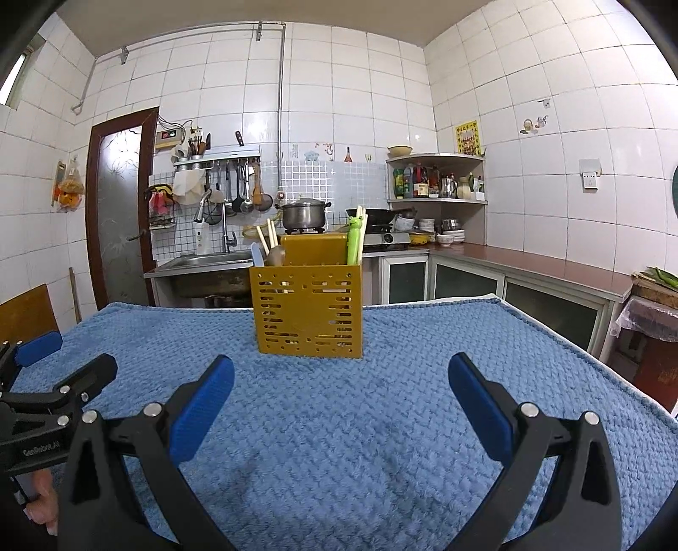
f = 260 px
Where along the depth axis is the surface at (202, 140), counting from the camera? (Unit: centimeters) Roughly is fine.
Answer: 141
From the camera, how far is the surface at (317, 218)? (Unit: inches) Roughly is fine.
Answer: 55
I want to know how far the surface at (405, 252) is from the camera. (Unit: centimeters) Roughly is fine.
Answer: 139
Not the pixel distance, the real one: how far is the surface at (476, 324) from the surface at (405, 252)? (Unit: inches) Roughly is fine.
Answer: 39
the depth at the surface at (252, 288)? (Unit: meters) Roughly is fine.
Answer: 0.35
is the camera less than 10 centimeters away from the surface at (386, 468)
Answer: no
